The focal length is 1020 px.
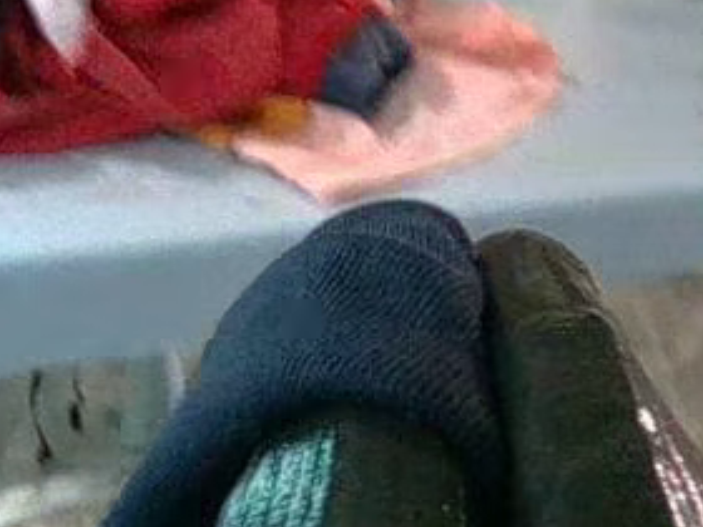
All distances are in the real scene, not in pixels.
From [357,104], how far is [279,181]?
0.063 metres

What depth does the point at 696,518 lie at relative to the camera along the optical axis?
6.1 cm

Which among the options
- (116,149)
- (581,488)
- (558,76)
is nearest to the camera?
(581,488)

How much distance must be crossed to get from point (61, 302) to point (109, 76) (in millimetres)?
87

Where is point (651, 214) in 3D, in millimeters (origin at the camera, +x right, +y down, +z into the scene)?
(119, -19, 400)

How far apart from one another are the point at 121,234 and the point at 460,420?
0.867 ft

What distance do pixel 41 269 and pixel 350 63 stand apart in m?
0.167

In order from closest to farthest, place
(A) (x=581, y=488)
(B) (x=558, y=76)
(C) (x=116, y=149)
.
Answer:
1. (A) (x=581, y=488)
2. (C) (x=116, y=149)
3. (B) (x=558, y=76)

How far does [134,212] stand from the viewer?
32.9 cm

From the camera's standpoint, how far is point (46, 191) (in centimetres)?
33.4

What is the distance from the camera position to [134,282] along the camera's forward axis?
0.314 metres

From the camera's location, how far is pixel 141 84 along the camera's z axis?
1.161ft

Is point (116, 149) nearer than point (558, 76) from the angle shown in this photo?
Yes

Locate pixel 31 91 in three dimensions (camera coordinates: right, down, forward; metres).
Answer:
(-0.110, -0.059, 0.347)

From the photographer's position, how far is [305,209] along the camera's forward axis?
0.347 metres

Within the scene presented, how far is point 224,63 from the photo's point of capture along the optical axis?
1.218ft

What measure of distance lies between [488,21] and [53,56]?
0.236 metres

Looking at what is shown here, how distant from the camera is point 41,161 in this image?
35.1 cm

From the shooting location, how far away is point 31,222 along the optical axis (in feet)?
1.035

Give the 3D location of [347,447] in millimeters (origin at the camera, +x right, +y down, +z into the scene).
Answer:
(0, 11, 63)

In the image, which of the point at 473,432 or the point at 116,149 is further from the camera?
the point at 116,149
